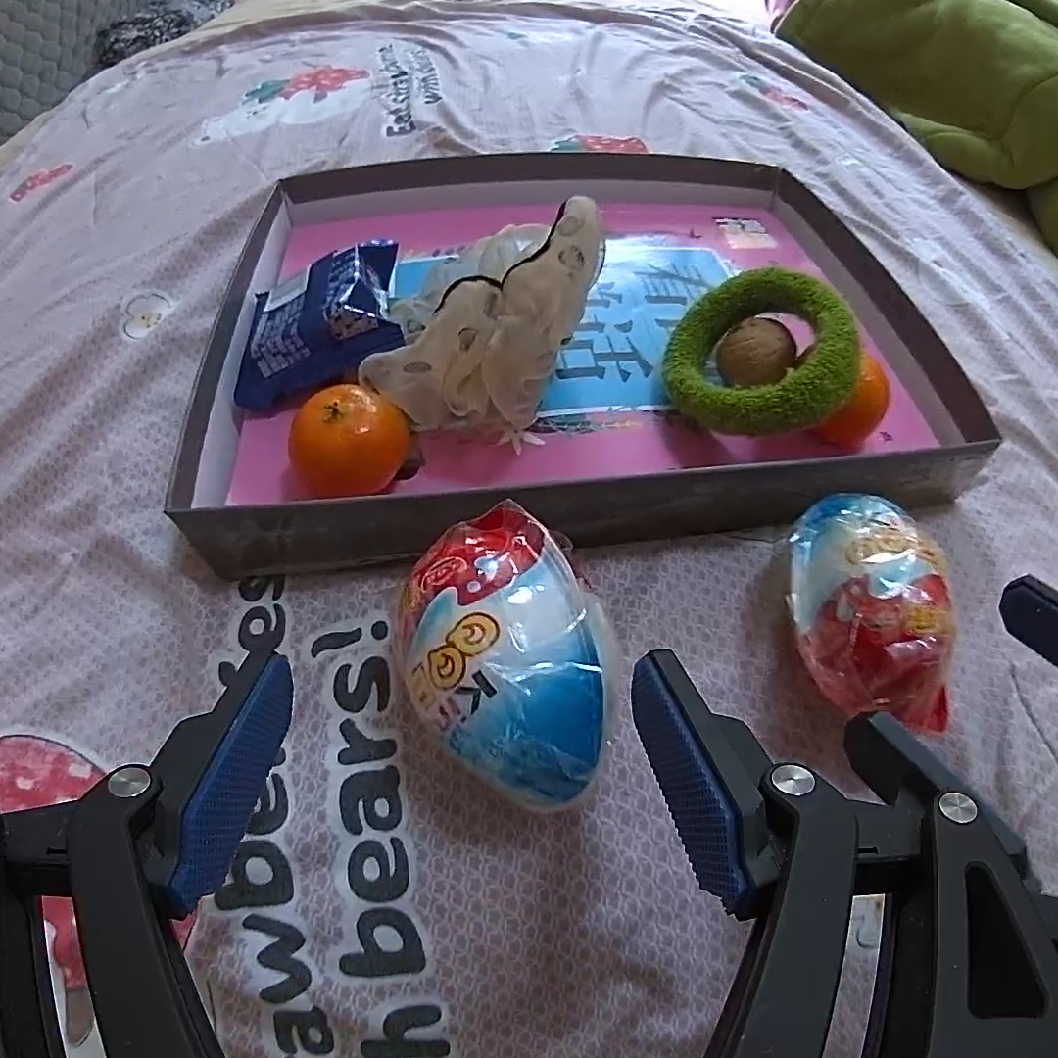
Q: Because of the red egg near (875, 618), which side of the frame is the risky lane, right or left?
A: Right
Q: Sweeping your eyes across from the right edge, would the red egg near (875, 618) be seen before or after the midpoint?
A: Before
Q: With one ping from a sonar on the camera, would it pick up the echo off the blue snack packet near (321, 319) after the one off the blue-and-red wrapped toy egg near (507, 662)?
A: Yes
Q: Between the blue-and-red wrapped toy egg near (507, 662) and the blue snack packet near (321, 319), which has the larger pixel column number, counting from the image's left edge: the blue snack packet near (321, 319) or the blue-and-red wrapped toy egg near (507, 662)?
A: The blue-and-red wrapped toy egg
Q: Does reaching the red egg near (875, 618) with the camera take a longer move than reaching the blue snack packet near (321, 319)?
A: No
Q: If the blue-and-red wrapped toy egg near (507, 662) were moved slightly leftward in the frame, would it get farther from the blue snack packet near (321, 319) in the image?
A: No
